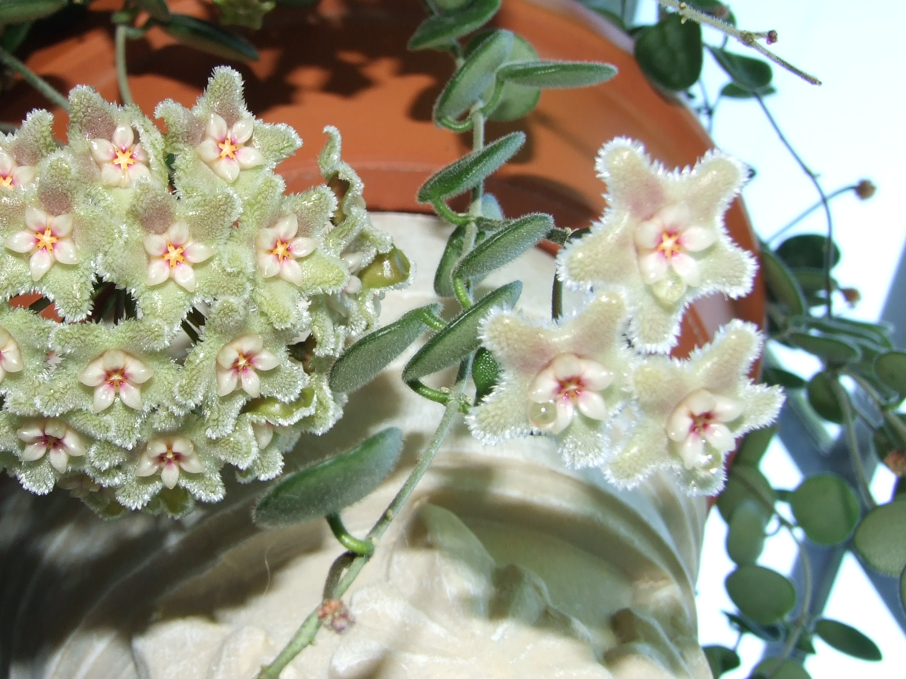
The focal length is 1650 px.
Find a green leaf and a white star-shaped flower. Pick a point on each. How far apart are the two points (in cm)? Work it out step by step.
Green leaf: at (330, 483), depth: about 14.9 cm
White star-shaped flower: at (661, 239), depth: about 15.4 cm
Offset across the image: about 3.8 cm
Depth offset = 15.4 - 14.9 = 0.5 cm
Total distance = sqrt(offset across the image^2 + depth offset^2) = sqrt(3.8^2 + 0.5^2) = 3.8 cm
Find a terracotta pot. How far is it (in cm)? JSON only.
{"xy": [380, 146], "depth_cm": 20.7}
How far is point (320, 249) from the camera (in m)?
0.16
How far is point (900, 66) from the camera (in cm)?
25.4
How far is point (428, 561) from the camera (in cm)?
17.8
